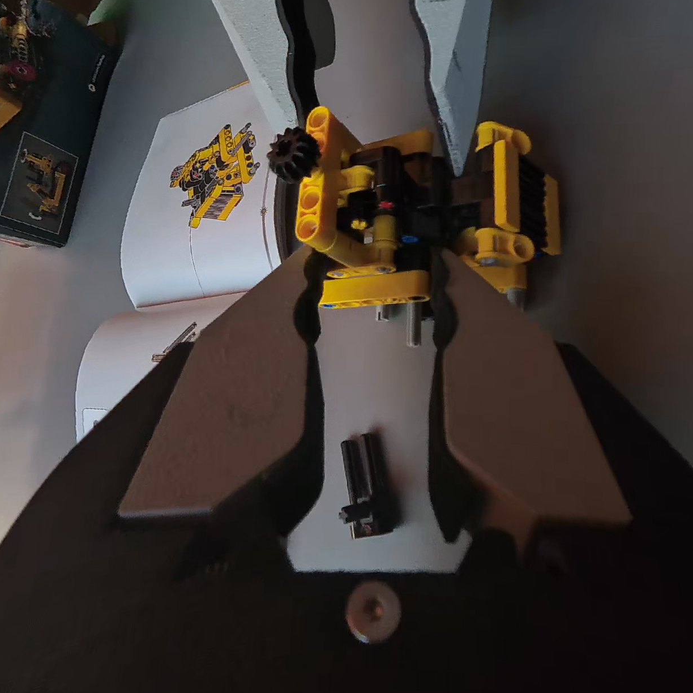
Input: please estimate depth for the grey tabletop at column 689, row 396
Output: Close to 120 millimetres.
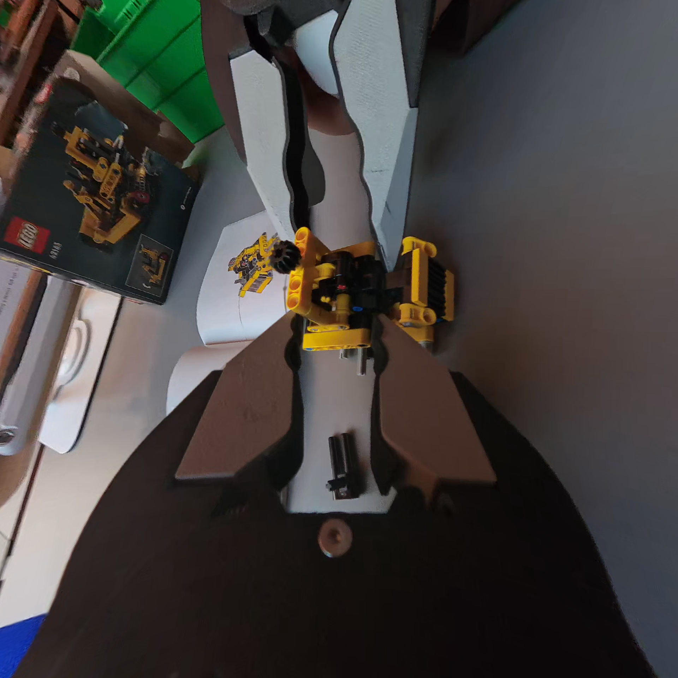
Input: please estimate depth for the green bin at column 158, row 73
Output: Close to 270 millimetres.
